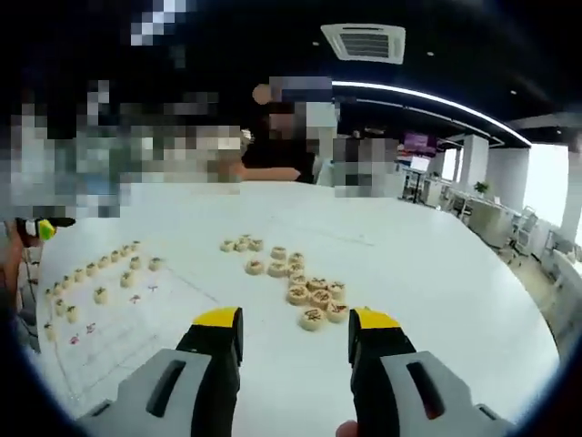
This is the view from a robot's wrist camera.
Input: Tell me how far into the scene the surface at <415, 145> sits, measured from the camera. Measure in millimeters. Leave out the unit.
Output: 2426
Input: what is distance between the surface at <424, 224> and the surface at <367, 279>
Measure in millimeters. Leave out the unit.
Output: 436
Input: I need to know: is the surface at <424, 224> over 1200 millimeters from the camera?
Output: No
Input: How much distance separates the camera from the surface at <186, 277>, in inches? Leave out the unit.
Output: 9.6
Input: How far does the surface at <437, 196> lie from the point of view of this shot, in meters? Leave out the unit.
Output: 3.768
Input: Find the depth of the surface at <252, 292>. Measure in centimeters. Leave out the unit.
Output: 23.6
